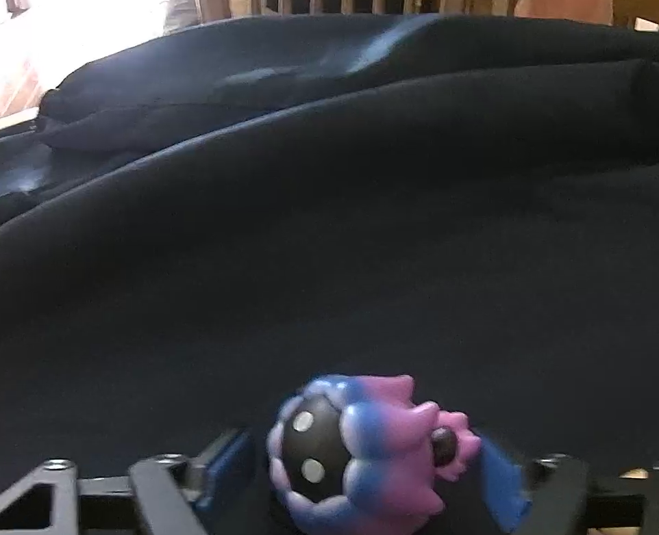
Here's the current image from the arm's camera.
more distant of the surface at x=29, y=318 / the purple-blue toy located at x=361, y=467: The surface at x=29, y=318
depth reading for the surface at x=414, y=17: 32.0 cm
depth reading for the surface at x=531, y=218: 24.7 cm
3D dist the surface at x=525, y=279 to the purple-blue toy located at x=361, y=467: 13.7 cm
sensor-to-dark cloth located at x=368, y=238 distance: 23.1 cm
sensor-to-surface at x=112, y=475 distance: 16.3 cm
